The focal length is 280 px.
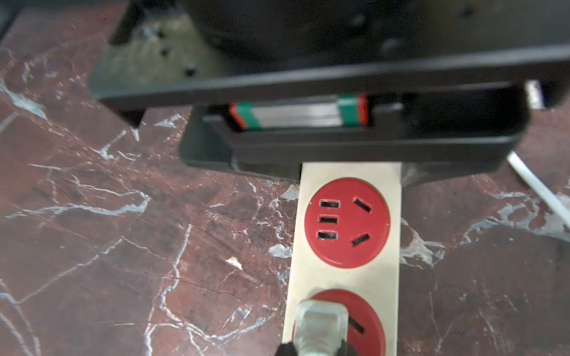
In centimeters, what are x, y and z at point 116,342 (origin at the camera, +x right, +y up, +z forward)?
(-8.9, -8.3, 15.6)

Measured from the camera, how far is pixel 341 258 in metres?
0.112

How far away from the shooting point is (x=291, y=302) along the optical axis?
4.48 inches

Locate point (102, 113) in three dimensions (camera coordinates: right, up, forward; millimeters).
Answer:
(-118, 39, 203)

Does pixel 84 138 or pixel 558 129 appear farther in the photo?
pixel 84 138

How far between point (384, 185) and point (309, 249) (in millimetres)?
42

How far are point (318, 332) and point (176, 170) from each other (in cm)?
13.0

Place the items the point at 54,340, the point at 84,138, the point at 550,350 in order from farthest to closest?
the point at 84,138, the point at 54,340, the point at 550,350

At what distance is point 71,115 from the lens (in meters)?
0.207

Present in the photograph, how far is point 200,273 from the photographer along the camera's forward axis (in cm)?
15.8

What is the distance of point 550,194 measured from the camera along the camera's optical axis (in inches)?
5.21

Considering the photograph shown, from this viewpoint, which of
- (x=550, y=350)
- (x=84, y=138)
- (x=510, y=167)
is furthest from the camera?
(x=84, y=138)

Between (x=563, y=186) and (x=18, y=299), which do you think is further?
(x=18, y=299)

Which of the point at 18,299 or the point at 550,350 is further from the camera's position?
the point at 18,299

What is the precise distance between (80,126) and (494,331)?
267 millimetres

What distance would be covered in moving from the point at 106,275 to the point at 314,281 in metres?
0.127

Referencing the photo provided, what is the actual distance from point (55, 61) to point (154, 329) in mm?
190

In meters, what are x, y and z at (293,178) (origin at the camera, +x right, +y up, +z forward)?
(0.005, 0.000, 0.130)

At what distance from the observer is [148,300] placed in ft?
0.524

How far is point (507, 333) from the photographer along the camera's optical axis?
0.393ft

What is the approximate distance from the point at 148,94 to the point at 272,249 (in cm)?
10.6

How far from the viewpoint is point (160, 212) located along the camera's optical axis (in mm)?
174

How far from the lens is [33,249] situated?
18.3 centimetres
